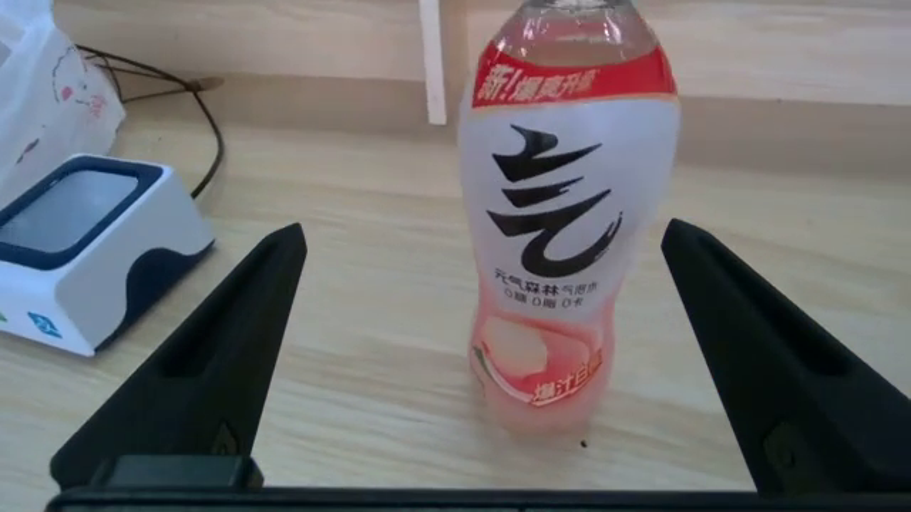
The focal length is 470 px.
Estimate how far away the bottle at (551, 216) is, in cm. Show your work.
Real size ~ 5.3 cm
Edge pixels: (469, 216), (651, 216)
Size in pixels = 651 - 469 = 182 px
Distance from the camera = focal length * real size / size in pixels = 470 * 5.3 / 182 = 13.7 cm
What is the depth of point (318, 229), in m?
0.36
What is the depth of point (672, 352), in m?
0.26
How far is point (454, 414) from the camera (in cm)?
24.0
